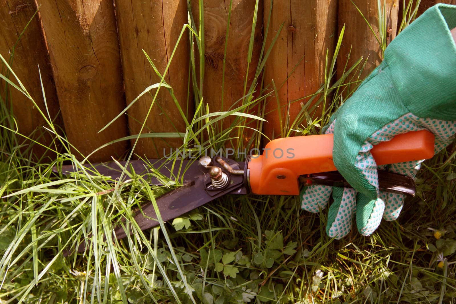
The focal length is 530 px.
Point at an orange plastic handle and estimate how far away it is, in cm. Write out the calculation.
Position in the image: (319, 158)
Edge pixels: (247, 171), (433, 141)
Span in the image = √((433 - 247)² + (171 - 141)²) = 188 px
Physical span ≈ 15.1 cm
Depth = focal length · physical span / span in the image = 530 · 15.1 / 188 = 42.6 cm
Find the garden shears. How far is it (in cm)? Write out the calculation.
Position in the image: (258, 174)
Edge pixels: (56, 171), (433, 152)
Span in the image = √((433 - 56)² + (171 - 152)²) = 377 px
Physical span ≈ 32.3 cm
Depth = focal length · physical span / span in the image = 530 · 32.3 / 377 = 45.4 cm
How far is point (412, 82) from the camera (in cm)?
37.6
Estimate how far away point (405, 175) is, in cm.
43.4
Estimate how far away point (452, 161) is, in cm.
51.3
